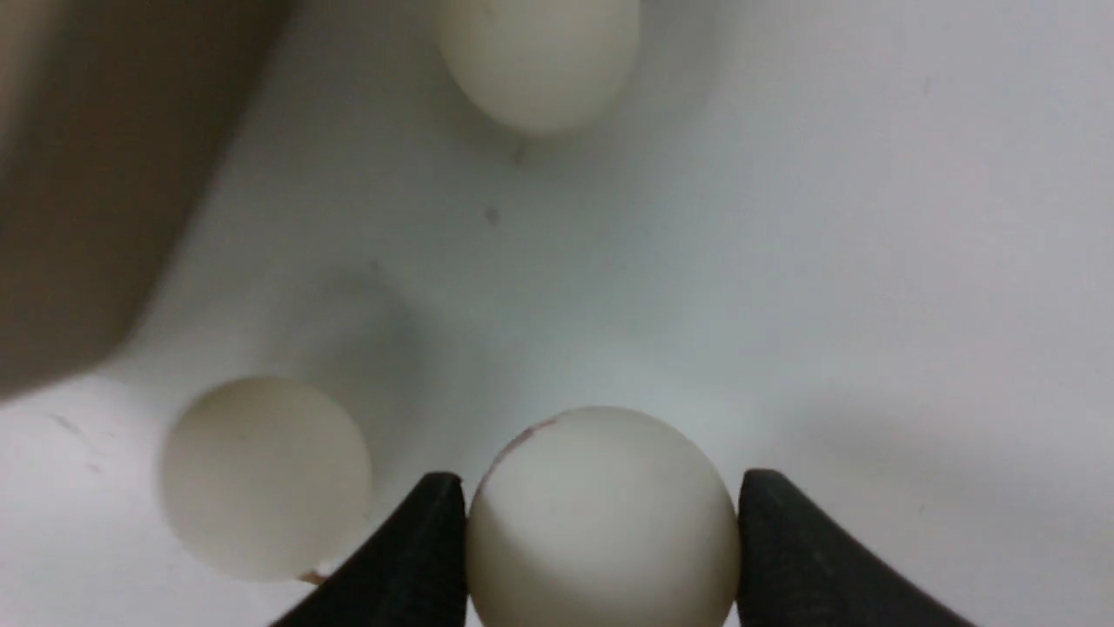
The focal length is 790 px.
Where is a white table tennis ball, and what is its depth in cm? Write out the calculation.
Position in the image: (601, 549)
Opposite edges: (470, 517), (735, 517)
Span in the image = 735 - 470 = 265 px
Real span: about 3.7 cm
Depth = focal length * real span / span in the image = 790 * 3.7 / 265 = 11.0 cm
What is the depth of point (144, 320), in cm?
18.0
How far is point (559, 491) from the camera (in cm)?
10.4
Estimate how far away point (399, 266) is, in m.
0.178
